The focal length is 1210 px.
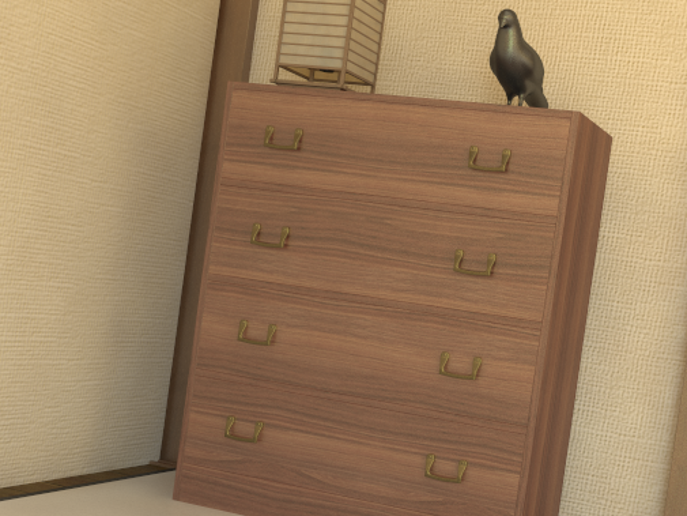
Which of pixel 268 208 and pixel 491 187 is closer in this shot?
pixel 491 187

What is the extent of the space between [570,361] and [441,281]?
45cm

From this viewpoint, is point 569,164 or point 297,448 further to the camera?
point 297,448

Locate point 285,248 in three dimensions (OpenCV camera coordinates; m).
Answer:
(-0.16, -0.02, 3.35)

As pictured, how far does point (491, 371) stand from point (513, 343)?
9cm

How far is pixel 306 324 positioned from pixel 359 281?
0.64 feet

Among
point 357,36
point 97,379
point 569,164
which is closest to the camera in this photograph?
point 569,164

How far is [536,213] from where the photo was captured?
10.0 feet

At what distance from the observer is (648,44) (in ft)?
11.7

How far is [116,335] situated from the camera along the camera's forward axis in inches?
149

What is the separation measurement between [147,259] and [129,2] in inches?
30.9

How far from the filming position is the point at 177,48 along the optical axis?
12.8 feet

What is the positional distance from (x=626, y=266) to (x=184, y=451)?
4.57ft

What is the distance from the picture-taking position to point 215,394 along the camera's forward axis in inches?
134

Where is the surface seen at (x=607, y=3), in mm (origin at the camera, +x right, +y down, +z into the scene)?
(793, -764, 3613)

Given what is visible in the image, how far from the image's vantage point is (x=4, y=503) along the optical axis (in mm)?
3156

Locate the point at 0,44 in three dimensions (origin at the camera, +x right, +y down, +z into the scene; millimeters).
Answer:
(-864, -539, 3197)

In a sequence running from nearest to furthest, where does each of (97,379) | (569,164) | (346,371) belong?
1. (569,164)
2. (346,371)
3. (97,379)

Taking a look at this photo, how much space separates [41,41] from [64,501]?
122 centimetres

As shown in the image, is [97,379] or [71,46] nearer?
[71,46]

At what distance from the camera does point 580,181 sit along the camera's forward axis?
3121mm

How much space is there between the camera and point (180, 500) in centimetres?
344

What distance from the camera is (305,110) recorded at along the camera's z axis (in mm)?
3350
